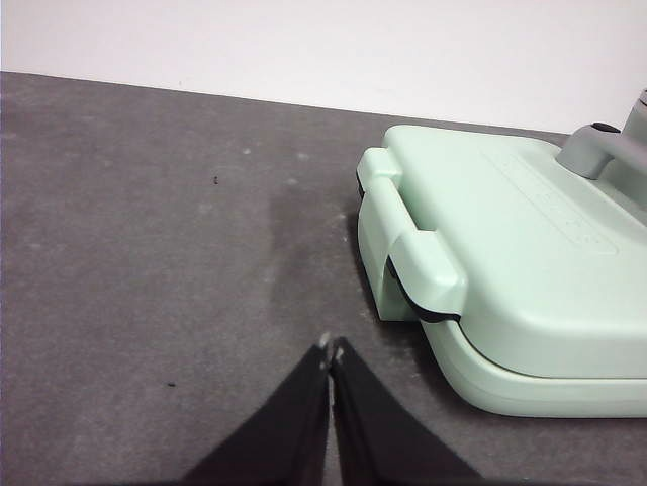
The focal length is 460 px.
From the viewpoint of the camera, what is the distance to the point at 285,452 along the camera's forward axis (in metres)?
0.073

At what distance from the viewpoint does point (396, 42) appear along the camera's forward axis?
664 millimetres

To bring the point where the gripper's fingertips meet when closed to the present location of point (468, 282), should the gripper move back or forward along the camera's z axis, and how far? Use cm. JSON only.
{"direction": "forward", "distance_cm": 10.6}

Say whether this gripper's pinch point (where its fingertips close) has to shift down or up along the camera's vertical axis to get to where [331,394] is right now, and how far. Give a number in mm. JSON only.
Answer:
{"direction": "down", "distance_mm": 46}

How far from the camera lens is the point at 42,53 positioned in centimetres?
60.9

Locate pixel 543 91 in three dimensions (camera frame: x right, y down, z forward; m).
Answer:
(0.338, -0.242, 0.735)

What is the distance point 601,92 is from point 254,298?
28.09 inches

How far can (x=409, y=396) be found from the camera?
0.263 m

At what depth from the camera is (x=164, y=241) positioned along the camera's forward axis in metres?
0.349

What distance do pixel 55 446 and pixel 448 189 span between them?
0.834 feet

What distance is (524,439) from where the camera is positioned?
25.1 centimetres

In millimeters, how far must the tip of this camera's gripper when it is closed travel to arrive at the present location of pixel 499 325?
115

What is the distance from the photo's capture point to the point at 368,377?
0.097 metres

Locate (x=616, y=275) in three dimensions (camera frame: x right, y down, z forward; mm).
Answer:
(146, 17, 237)

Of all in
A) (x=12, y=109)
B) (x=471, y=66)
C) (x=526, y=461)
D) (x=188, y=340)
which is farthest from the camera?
(x=471, y=66)

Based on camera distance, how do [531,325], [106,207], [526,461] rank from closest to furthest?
[531,325]
[526,461]
[106,207]

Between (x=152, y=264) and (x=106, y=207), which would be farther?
(x=106, y=207)

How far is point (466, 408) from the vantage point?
0.862 feet

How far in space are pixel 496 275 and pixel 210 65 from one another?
0.559 metres

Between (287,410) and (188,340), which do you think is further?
(188,340)

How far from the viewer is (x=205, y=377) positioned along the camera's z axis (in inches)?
9.92

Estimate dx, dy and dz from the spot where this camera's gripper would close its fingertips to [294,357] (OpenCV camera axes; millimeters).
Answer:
(-23, 38, 150)

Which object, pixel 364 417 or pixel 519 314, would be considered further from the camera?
pixel 519 314

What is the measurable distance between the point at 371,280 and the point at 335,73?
45.4 cm

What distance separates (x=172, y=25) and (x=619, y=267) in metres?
0.599

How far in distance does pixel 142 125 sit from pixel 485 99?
1.683 feet

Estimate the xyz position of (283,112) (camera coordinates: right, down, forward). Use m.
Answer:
(-0.067, -0.183, 0.645)
